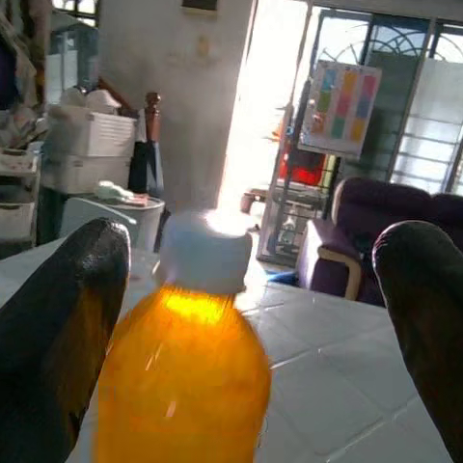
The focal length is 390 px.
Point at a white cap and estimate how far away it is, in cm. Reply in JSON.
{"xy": [205, 250], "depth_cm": 9.6}
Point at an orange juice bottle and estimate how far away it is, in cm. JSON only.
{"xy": [184, 385], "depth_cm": 9.4}
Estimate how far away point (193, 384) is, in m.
0.094
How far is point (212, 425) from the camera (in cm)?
9.5
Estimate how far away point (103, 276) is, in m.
0.078
